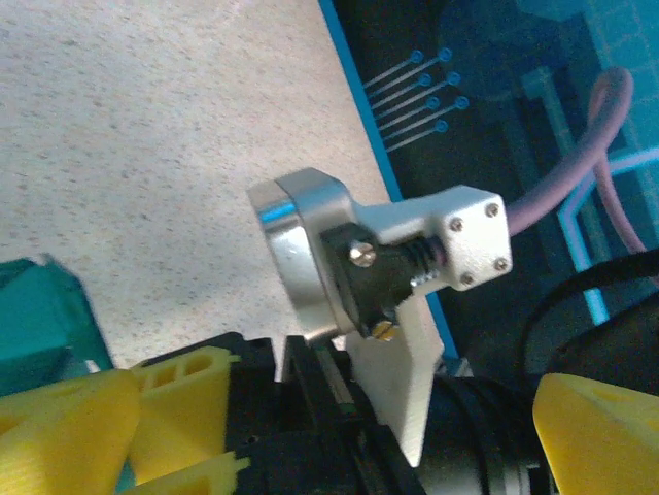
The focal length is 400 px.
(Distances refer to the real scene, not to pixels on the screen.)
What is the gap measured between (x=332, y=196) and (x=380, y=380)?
57 mm

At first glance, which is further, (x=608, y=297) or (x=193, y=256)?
(x=608, y=297)

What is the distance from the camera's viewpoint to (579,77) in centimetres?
49.8

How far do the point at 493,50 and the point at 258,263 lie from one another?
44.1 centimetres

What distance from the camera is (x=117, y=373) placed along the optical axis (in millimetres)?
87

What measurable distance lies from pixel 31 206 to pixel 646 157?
615 millimetres

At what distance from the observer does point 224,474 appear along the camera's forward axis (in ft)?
0.31

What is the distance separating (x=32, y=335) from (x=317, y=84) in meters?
0.49

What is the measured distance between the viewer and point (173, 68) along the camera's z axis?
340 millimetres

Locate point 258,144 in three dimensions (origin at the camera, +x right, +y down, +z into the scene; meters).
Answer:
(-0.071, -0.102, 0.402)

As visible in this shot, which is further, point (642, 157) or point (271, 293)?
point (642, 157)

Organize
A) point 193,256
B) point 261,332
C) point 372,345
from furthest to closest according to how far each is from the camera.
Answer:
point 261,332 → point 193,256 → point 372,345

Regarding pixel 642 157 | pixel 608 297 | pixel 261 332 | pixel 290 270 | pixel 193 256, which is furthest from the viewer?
pixel 608 297

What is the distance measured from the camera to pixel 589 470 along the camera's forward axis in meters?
0.07

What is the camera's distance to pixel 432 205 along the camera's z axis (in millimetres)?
92

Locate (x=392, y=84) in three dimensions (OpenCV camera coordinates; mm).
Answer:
(99, -255, 626)

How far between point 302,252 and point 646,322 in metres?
0.09

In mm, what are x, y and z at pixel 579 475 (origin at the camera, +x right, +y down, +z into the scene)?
(50, 45, 79)

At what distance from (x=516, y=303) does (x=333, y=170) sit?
1.128 feet

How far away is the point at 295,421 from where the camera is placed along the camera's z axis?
13.2 centimetres

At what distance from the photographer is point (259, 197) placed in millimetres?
107

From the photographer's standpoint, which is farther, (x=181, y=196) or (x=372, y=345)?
(x=181, y=196)

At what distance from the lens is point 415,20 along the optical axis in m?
0.59
